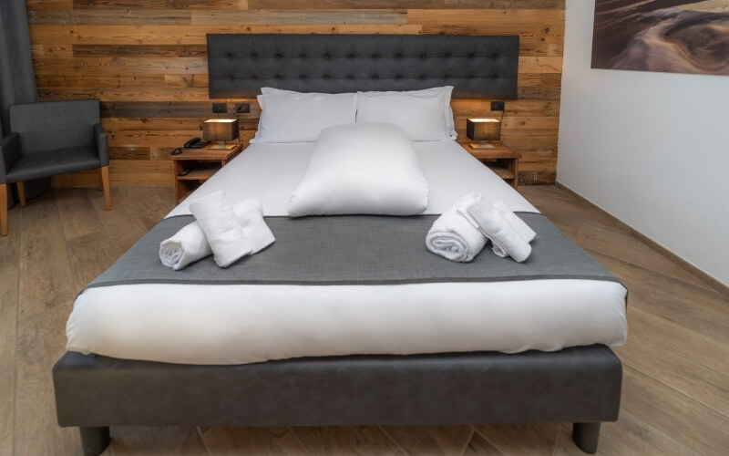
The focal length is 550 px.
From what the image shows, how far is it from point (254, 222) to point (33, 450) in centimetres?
88

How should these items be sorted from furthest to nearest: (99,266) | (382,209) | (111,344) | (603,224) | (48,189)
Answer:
(48,189), (603,224), (99,266), (382,209), (111,344)

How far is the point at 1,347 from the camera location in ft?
6.74

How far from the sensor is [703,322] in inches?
87.2

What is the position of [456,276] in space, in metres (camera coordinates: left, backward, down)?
(-0.24, -1.45, 0.13)

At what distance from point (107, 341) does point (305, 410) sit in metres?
0.53

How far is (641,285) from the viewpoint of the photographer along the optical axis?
2.56 metres

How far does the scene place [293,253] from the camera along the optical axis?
164 cm

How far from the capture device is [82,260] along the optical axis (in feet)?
9.49

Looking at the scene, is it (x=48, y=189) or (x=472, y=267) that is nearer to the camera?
(x=472, y=267)

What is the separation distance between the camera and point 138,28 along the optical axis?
3.93 metres

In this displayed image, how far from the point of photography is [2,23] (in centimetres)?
370

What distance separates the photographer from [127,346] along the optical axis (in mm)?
1369

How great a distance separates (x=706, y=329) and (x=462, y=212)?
1.27 m

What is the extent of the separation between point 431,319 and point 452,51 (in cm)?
290

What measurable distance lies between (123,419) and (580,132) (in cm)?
348

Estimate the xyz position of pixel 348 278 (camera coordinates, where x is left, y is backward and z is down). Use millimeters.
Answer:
(42, -1452, 134)

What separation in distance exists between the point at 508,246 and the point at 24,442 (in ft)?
4.84

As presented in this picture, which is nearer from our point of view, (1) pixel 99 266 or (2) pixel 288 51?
(1) pixel 99 266

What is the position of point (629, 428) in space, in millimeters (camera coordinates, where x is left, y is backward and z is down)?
(-776, -1604, 586)

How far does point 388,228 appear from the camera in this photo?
6.09 feet

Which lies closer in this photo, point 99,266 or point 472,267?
point 472,267

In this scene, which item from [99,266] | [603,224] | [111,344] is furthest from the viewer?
[603,224]
